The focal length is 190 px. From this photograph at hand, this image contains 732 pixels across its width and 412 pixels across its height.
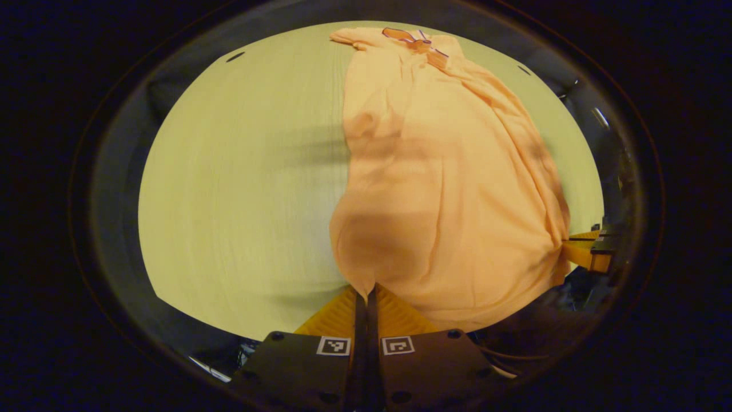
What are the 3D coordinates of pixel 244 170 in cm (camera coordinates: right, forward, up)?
(-24.2, 29.9, 8.8)

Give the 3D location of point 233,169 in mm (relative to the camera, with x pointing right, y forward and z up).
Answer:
(-277, 300, 96)

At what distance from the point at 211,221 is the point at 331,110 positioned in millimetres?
367

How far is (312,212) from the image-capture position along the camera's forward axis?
0.291 meters

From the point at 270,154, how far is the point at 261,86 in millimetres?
272

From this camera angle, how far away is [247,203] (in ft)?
0.960

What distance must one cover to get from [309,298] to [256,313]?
0.147 metres

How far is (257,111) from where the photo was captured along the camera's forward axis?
1.027 ft

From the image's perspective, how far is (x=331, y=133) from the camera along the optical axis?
303mm

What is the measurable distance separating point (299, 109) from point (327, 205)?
24.6 cm

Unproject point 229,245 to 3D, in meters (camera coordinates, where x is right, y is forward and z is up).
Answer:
(-0.274, 0.287, -0.081)

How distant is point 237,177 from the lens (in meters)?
0.298

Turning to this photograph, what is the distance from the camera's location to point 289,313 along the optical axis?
10.88 inches

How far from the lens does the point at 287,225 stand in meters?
0.289

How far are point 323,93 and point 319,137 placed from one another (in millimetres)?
138

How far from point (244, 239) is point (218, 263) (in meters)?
0.116

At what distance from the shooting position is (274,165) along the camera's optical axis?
29.9cm

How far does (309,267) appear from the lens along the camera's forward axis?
28.3cm
